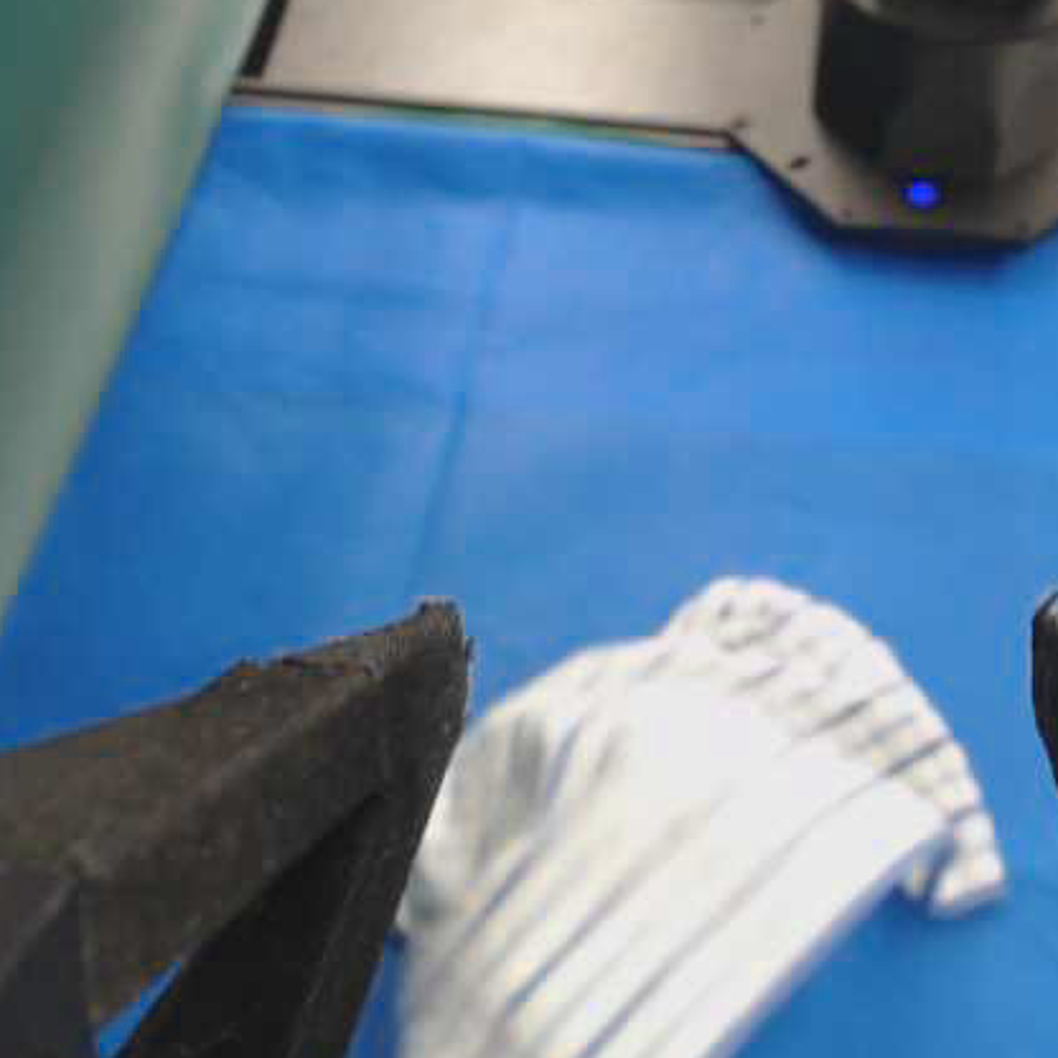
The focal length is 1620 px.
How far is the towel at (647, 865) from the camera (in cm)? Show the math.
Real size ≈ 21.8 cm
Endpoints: (401, 1031), (916, 685)
Size in the image = sqrt((916 - 401)^2 + (1031 - 685)^2) = 620 px
Distance from the camera = focal length * real size / size in the image = 1620 * 21.8 / 620 = 57.0 cm
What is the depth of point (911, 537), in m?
0.675
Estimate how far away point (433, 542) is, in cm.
67.0
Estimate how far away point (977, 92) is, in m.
0.740
